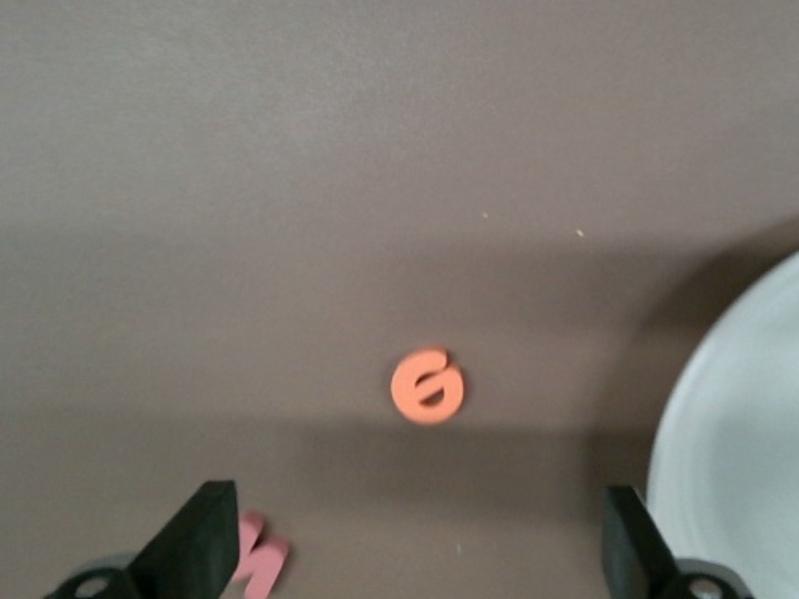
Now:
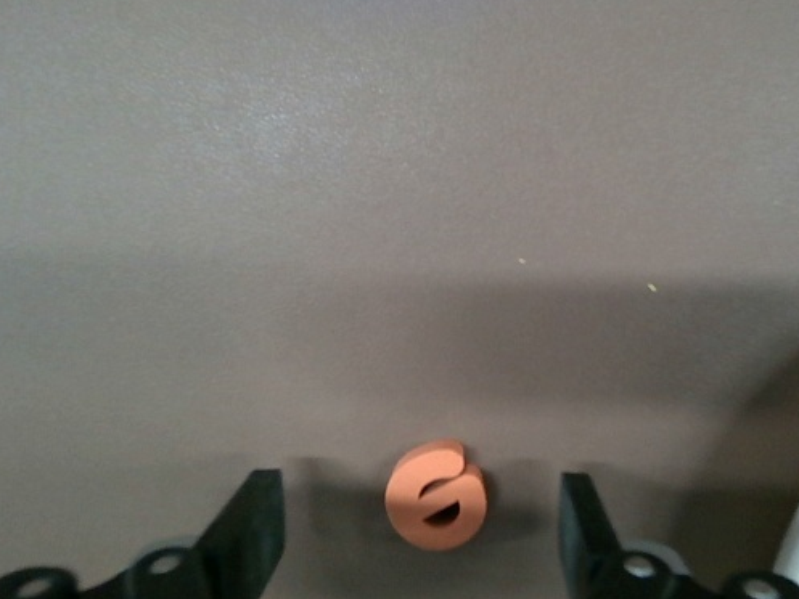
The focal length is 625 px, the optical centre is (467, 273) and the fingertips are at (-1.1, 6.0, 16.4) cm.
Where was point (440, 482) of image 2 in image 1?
[430, 375]
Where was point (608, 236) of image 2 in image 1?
[548, 196]
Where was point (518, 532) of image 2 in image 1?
[487, 410]
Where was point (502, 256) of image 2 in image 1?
[470, 212]
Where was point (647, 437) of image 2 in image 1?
[572, 352]
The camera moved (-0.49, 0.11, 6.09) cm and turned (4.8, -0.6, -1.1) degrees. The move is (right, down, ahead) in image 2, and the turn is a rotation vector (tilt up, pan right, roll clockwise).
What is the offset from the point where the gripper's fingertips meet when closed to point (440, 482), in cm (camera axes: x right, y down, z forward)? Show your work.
Match in image 1: (430, 375)
Lens distortion: small
With the camera's turn undone = (430, 375) rotated by (-4.8, 0.6, 1.1) degrees = (433, 429)
Parallax in y = 429 - 482 = -53 px
Pixels from centre = 429 - 273 = 156 px
Depth = (focal length * move down - pixels from centre * move ahead) / parallax = (625 * 0.11 - 156 * 6.09) / (-53) = (68.75 - 950.04) / (-53) = -881.29 / (-53) = 16.6 cm
Right of the camera = (x - centre x) * depth / focal length = (440 - 467) * 16.6 / 625 = -0.7 cm
Down from the camera = (y - centre y) * depth / focal length = (482 - 273) * 16.6 / 625 = 5.6 cm
Offset = (right, down, depth) - fingertips = (-0.7, 5.6, 16.6) - (-1.1, 6.0, 16.4) = (0.4, -0.4, 0.2) cm
Would the fingertips close on that exact spot? yes
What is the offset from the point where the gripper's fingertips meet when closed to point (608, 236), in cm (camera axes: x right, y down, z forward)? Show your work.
Match in image 1: (548, 196)
Lens distortion: small
With the camera's turn undone = (548, 196) rotated by (-4.8, 0.6, 1.1) degrees = (555, 250)
Parallax in x = 555 - 608 = -53 px
Pixels from centre = 555 - 467 = 88 px
Depth = (focal length * move right - pixels from centre * move ahead) / parallax = (625 * (-0.49) - 88 * 6.09) / (-53) = (-306.25 - 535.92) / (-53) = -842.17 / (-53) = 15.9 cm
Right of the camera = (x - centre x) * depth / focal length = (608 - 467) * 15.9 / 625 = 3.6 cm
Down from the camera = (y - centre y) * depth / focal length = (236 - 273) * 15.9 / 625 = -0.9 cm
Offset = (right, down, depth) - fingertips = (3.6, -0.9, 15.9) - (-1.1, 6.0, 16.4) = (4.7, -6.9, -0.5) cm
Would the fingertips close on that exact spot? no
